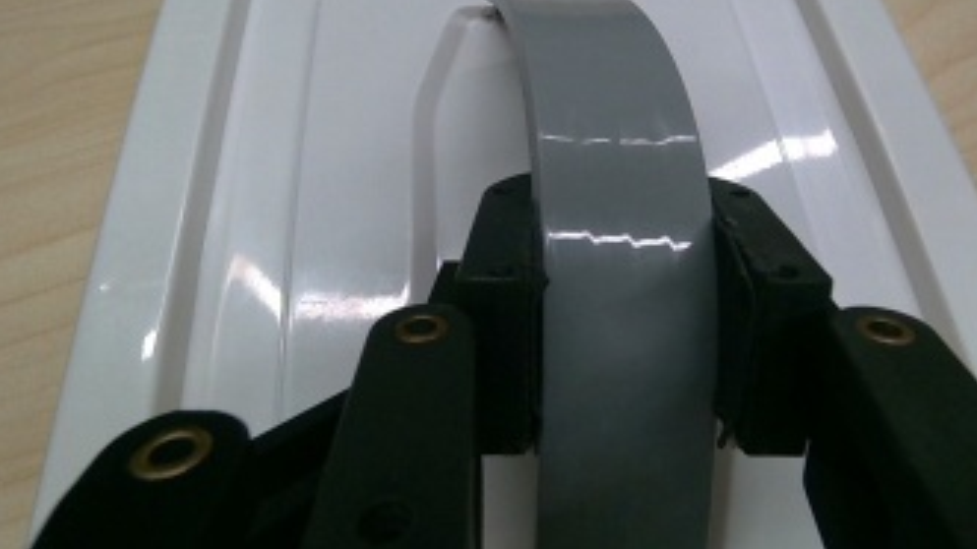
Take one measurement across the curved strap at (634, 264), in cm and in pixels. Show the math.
Actual size ≈ 2.1 cm
Edge pixels: (546, 273), (713, 257)
Size in the image = √((713 − 546)² + (273 − 257)²) = 168 px
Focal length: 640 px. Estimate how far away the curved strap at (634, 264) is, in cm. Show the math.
Depth = focal length × actual size ÷ size in the image = 640 × 2.1 ÷ 168 = 8.0 cm
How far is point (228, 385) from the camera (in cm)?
12.6
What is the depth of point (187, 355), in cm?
12.7
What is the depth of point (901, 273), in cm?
13.4
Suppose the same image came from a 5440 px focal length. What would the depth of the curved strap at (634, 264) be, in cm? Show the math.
Depth = focal length × actual size ÷ size in the image = 5440 × 2.1 ÷ 168 = 68.0 cm
